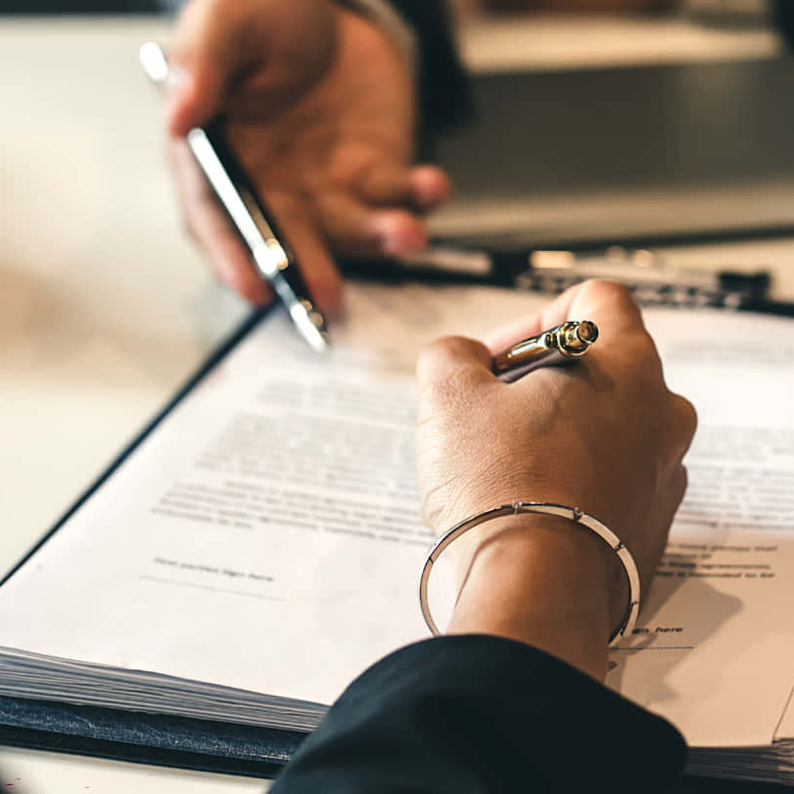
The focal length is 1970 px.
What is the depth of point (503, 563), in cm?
48.6
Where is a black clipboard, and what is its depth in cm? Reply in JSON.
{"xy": [269, 741], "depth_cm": 48.9}
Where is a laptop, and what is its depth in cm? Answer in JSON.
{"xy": [776, 148], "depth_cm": 75.2}
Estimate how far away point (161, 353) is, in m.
0.661
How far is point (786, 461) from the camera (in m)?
0.568
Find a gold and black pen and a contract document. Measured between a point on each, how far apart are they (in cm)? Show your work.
Gold and black pen: pixel (247, 214), depth: about 65.7 cm
Contract document: pixel (346, 534), depth: about 54.1 cm
Gap across the image: about 9.8 cm
Depth gap = 65.7 - 54.1 = 11.6 cm
Total distance = sqrt(gap across the image^2 + depth gap^2) = sqrt(9.8^2 + 11.6^2) = 15.2 cm
